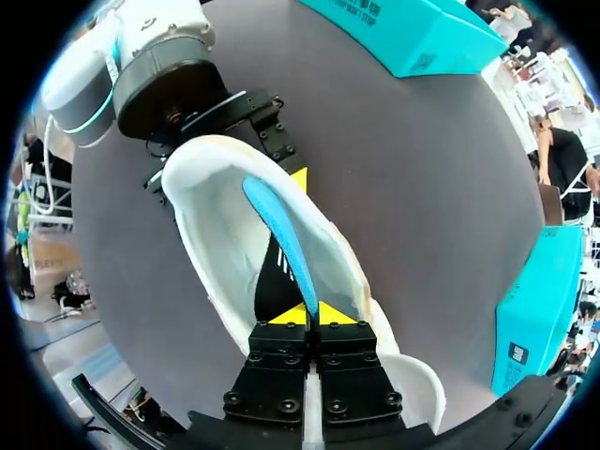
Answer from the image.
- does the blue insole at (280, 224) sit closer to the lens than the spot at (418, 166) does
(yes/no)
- Yes
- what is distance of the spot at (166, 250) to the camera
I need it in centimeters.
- Roughly 18.4 cm
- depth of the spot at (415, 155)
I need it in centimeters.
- Roughly 20.4 cm
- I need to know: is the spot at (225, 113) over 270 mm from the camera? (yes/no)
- No
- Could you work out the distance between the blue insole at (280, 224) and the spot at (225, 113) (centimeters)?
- Roughly 9.9 cm
